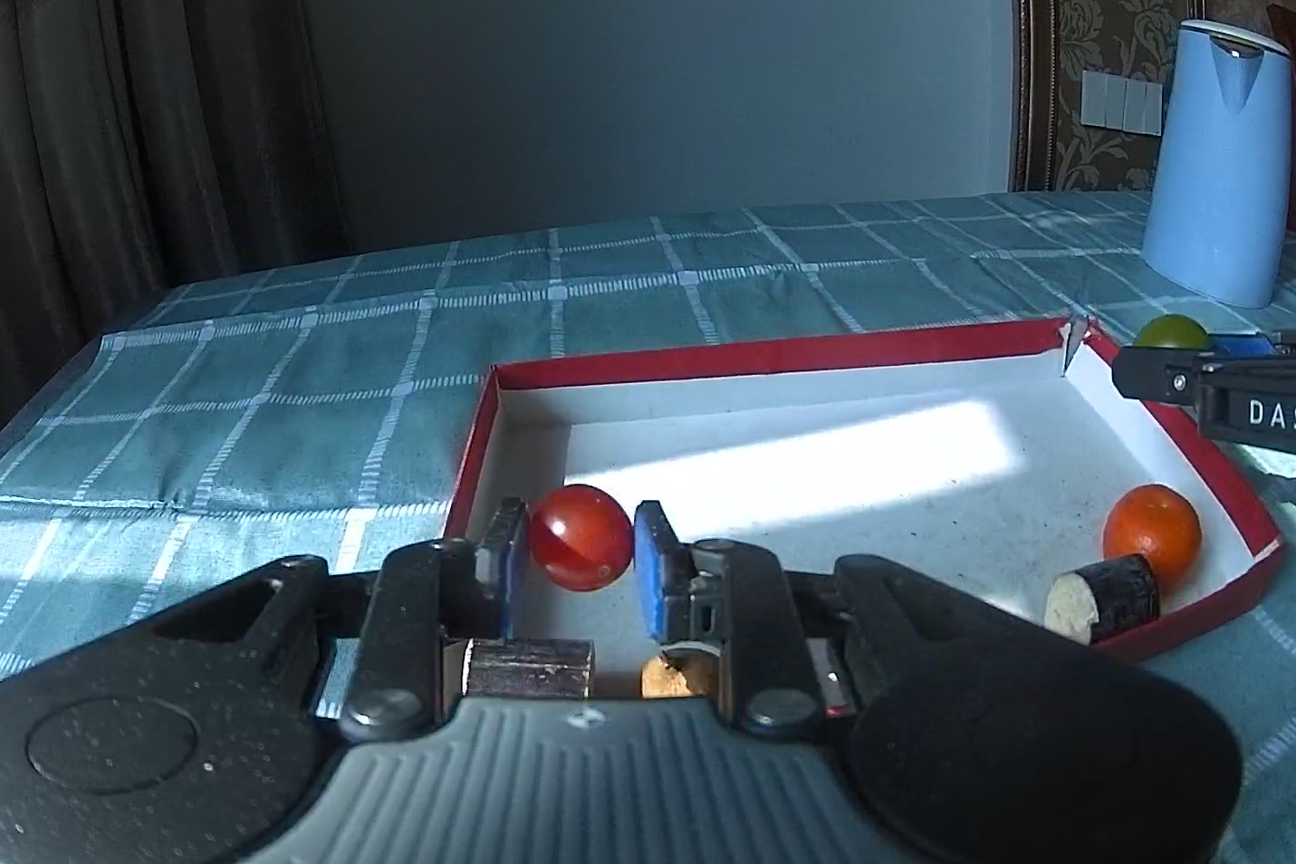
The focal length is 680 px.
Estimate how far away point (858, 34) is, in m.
0.94
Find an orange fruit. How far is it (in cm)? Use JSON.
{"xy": [1152, 532], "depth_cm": 17.0}
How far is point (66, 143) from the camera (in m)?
0.59
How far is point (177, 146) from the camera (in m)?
0.79
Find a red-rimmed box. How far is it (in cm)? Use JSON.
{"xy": [785, 356], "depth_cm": 31.0}
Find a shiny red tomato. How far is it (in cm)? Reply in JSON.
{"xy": [581, 539], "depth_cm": 13.7}
